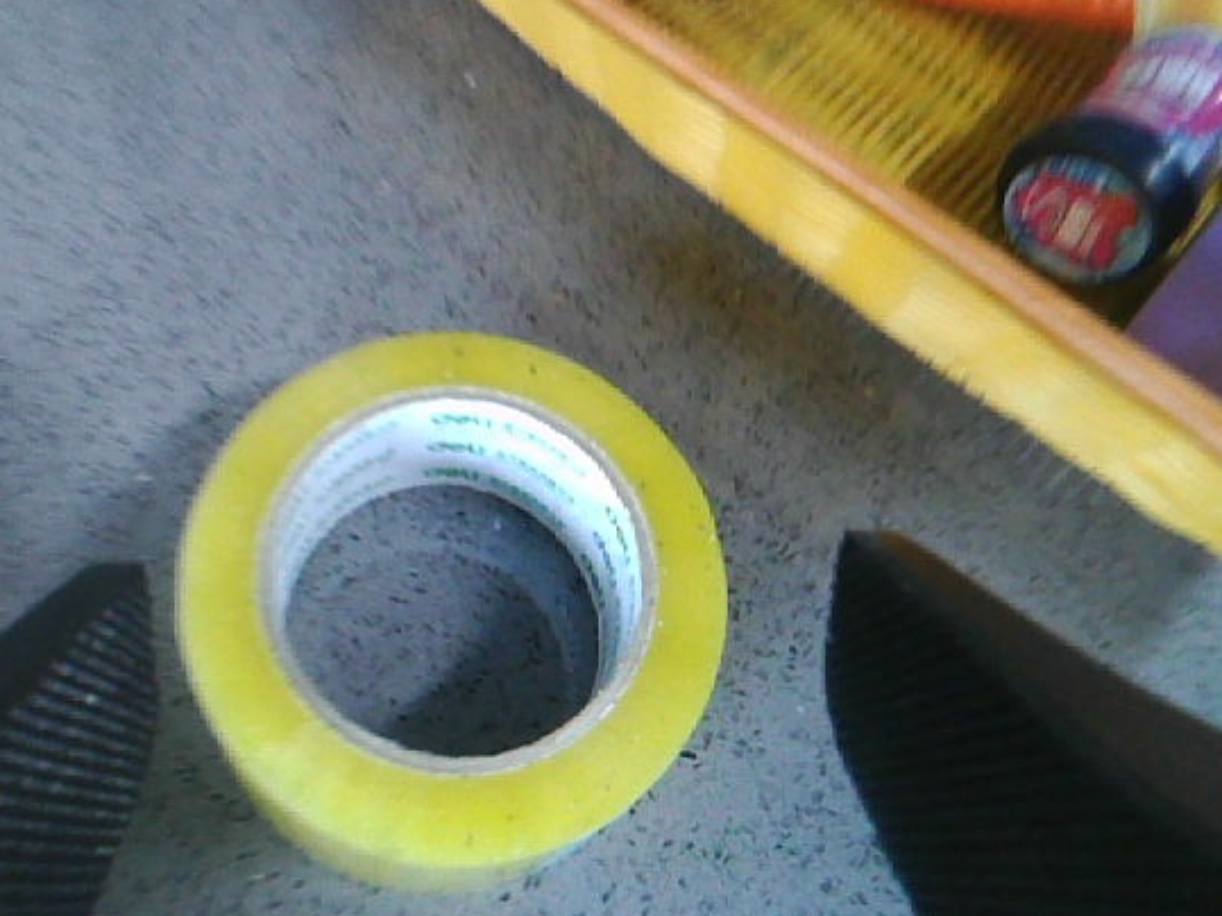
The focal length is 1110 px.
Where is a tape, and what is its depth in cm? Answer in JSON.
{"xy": [511, 420], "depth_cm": 24.7}
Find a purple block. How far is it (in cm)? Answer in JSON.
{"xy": [1191, 318], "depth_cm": 26.8}
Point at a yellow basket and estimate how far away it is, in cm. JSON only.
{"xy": [844, 114], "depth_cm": 35.6}
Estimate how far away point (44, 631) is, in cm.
9.4
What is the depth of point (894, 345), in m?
0.323
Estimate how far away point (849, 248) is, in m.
0.286
